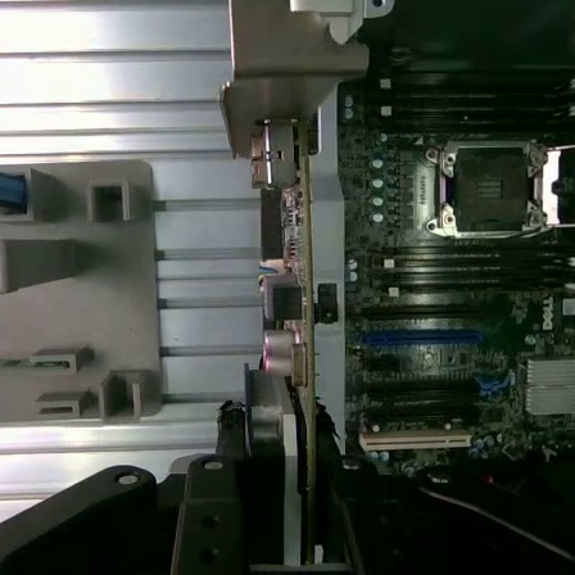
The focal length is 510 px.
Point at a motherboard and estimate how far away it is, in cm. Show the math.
Position in the image: (505, 295)
Opposite edges: (501, 75), (501, 457)
Apparent span = 457 - 75 = 382 px
True span ≈ 30.6 cm
Depth = focal length × true span / apparent span = 510 × 30.6 / 382 = 40.9 cm
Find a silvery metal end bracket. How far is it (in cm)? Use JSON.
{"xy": [288, 60], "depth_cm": 9.7}
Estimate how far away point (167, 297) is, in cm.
41.5
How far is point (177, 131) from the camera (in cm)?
40.5
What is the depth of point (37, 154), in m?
0.405
